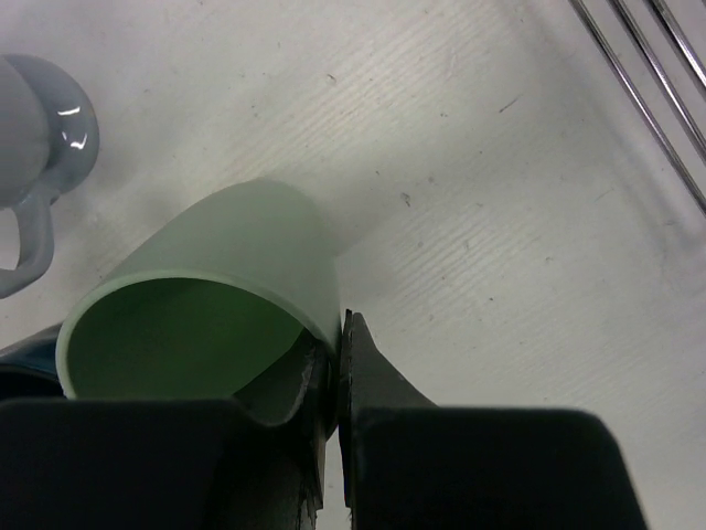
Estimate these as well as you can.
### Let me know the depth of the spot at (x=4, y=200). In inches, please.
6 inches

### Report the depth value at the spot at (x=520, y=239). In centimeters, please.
21 centimeters

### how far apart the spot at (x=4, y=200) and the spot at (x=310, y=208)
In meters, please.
0.12 meters

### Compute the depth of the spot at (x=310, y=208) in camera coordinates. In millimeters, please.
206 millimeters

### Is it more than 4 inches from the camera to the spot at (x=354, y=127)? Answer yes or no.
yes

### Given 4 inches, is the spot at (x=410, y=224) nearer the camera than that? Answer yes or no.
no

